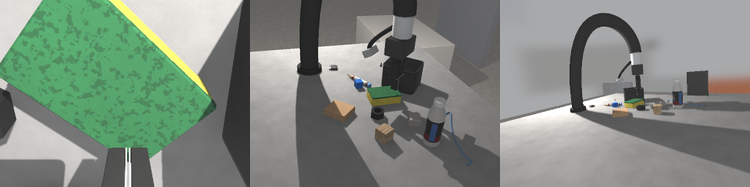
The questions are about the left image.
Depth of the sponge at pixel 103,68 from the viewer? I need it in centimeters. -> 11.5
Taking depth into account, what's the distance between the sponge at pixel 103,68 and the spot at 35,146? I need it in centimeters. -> 10.5
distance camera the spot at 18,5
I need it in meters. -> 0.133
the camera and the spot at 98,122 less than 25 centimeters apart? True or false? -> true
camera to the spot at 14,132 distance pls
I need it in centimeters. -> 17.7
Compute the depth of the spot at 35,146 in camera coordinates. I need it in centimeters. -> 18.3
